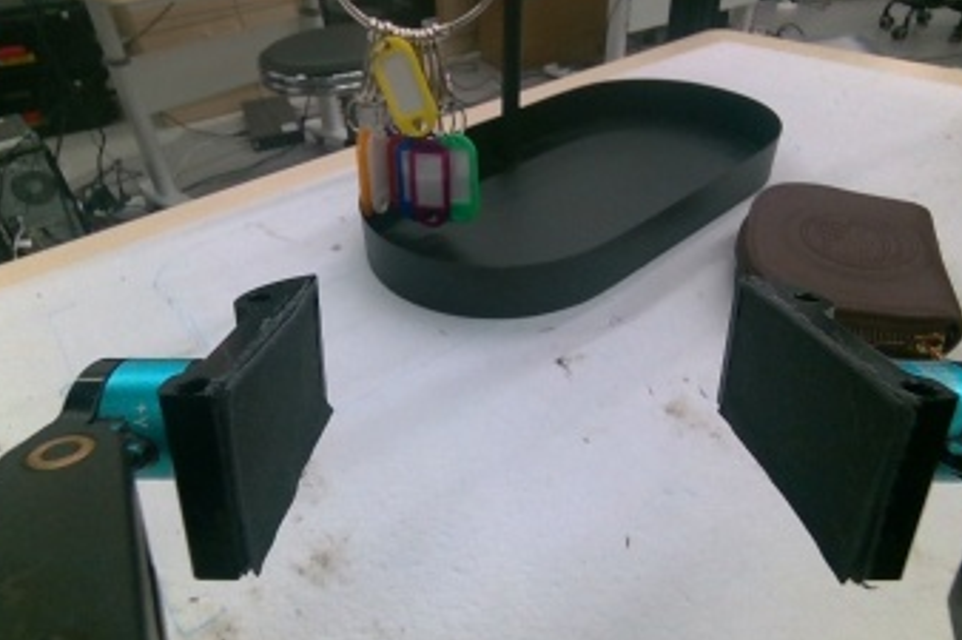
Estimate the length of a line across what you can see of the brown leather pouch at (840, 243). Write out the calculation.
Physical size ≈ 10.3 cm
Opposite edges: (759, 197), (959, 311)
Size in pixels = √((959 - 759)² + (311 - 197)²) = 230 px
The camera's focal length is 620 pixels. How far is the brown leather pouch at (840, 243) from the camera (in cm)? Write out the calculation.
Distance = focal length · physical size / size in pixels = 620 · 10.3 / 230 = 27.8 cm
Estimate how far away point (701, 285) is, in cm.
30.6
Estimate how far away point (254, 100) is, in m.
2.30
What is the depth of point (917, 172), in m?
0.39
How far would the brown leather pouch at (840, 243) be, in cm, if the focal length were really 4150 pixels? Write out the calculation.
Distance = focal length · physical size / size in pixels = 4150 · 10.3 / 230 = 185.8 cm
